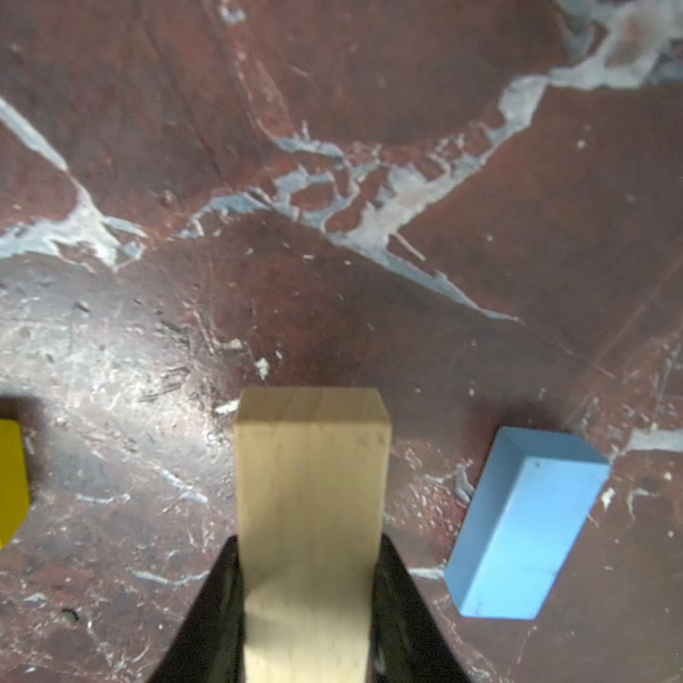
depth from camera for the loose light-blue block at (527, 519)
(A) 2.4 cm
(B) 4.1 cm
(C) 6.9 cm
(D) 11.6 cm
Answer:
D
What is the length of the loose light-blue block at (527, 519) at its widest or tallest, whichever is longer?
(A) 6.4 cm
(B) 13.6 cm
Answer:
A
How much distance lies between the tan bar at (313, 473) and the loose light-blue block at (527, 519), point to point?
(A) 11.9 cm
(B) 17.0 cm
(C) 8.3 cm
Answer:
C
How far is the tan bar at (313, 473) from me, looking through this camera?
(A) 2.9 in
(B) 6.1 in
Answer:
A
